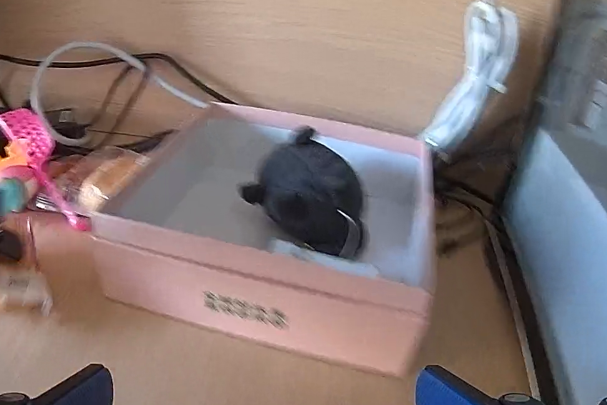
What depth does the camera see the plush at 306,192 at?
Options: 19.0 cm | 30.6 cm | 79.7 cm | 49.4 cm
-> 30.6 cm
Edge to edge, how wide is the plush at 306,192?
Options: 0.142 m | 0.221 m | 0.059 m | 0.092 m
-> 0.092 m
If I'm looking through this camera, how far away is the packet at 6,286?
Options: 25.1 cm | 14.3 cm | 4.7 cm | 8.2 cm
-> 25.1 cm
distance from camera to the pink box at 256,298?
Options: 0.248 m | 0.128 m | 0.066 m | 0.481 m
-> 0.248 m
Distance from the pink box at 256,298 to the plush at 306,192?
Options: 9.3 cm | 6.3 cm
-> 9.3 cm
